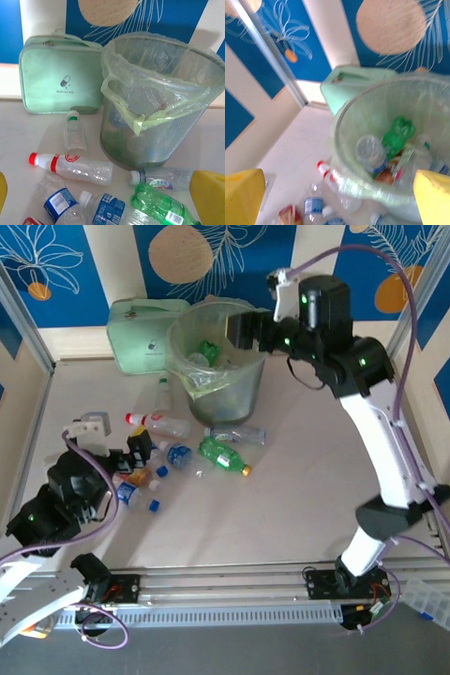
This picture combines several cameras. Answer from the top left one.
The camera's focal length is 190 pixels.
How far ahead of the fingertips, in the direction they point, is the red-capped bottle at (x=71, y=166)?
25.3cm
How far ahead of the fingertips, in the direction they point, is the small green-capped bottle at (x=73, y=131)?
36.1cm
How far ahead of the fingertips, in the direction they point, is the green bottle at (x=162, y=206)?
18.1cm
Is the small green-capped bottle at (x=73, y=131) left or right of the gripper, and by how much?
6.2cm to the left
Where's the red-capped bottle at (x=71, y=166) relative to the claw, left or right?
left
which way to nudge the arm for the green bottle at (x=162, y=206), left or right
right
